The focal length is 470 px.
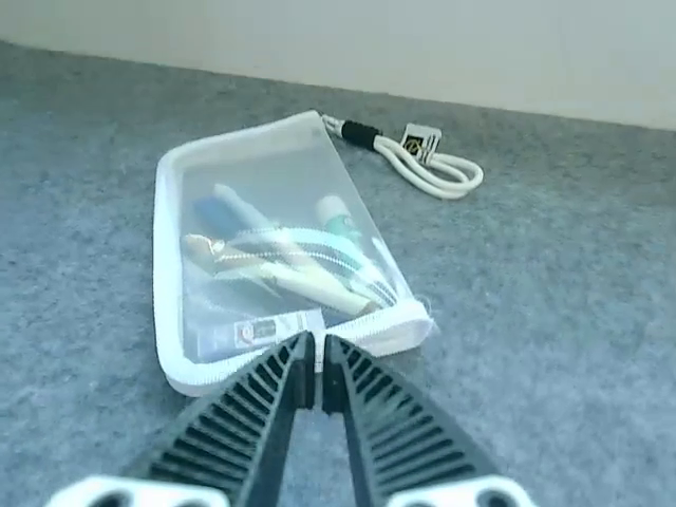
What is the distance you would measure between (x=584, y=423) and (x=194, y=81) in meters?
0.438

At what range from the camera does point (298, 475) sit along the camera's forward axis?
7.45 inches

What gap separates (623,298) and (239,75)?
0.396 m

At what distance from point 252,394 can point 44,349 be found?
186 mm

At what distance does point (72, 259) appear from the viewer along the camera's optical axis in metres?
0.283

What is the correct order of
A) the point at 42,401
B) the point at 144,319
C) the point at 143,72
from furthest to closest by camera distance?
the point at 143,72 → the point at 144,319 → the point at 42,401

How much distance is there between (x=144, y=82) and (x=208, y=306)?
32.6 centimetres

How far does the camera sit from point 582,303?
253 mm

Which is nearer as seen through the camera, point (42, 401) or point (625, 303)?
point (42, 401)

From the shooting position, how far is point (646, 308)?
25.0cm

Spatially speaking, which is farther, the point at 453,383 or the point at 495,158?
the point at 495,158

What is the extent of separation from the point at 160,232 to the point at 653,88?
384 mm

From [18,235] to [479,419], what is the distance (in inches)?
11.53

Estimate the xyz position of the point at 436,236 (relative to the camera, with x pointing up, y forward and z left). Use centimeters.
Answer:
(1.1, 29.6, -5.4)

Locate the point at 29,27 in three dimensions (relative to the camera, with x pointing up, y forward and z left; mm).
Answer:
(255, 533, 363)

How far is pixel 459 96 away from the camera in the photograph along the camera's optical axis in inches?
16.81

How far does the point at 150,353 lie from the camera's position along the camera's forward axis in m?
0.233

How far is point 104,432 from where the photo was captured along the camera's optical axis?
20.4cm

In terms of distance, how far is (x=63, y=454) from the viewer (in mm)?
196

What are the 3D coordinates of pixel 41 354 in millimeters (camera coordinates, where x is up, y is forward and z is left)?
(-49, 233, 151)

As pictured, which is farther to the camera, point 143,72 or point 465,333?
point 143,72

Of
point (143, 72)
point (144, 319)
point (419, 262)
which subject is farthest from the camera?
point (143, 72)

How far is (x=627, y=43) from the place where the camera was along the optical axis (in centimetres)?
36.4
